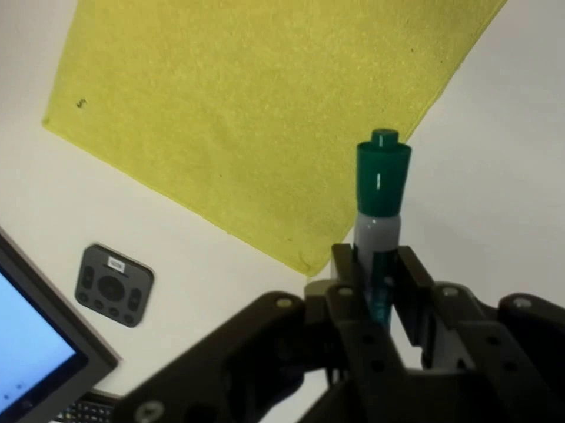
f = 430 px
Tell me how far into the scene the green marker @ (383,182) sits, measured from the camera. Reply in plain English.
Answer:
The distance from the camera to the green marker @ (383,182) is 5.7 inches.
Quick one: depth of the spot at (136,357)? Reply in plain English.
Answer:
Seen from the camera, the spot at (136,357) lies at a depth of 20.9 inches.
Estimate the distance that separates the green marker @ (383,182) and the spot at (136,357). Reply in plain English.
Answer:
The estimated distance from the spot at (136,357) to the green marker @ (383,182) is 18.9 inches.
